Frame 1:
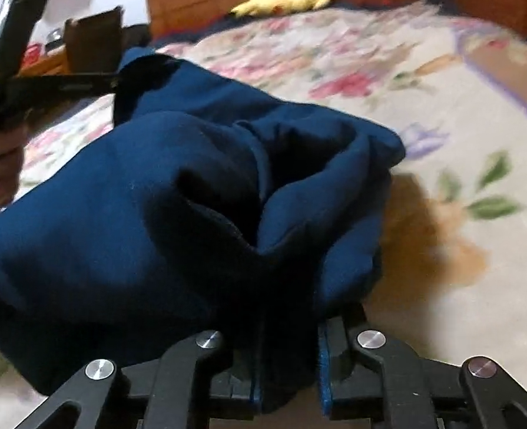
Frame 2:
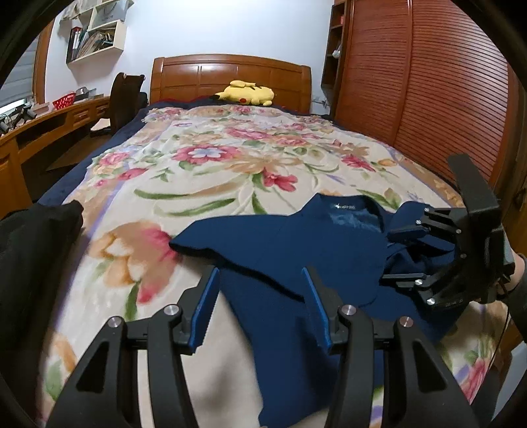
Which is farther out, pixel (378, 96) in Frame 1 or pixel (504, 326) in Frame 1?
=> pixel (378, 96) in Frame 1
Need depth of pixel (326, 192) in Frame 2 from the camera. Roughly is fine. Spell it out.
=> eighteen inches
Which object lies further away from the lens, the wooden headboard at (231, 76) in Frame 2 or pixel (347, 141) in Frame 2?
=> the wooden headboard at (231, 76) in Frame 2
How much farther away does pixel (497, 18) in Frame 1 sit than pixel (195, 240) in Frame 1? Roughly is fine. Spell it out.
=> twenty-nine inches
